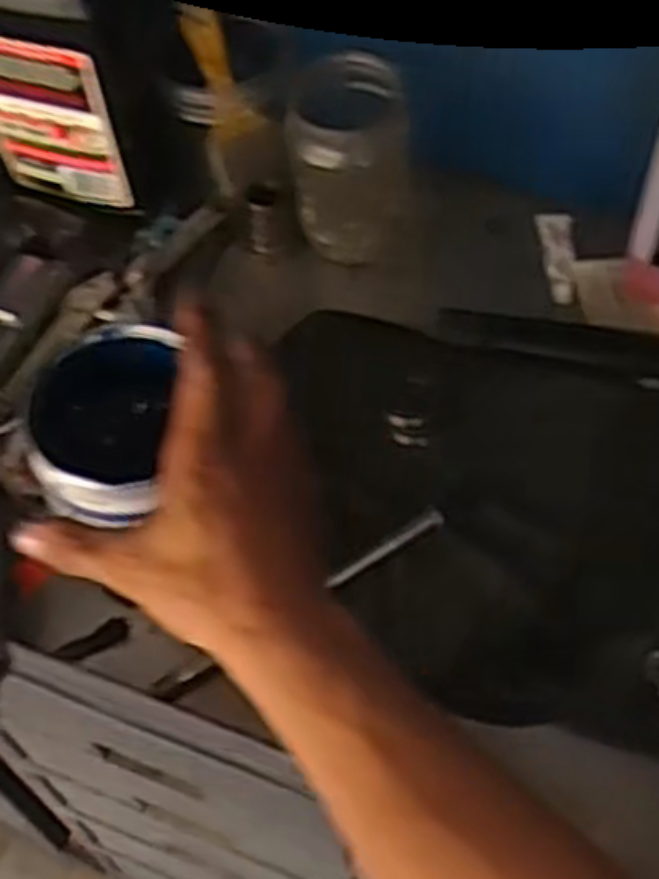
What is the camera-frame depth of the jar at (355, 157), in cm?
72.2
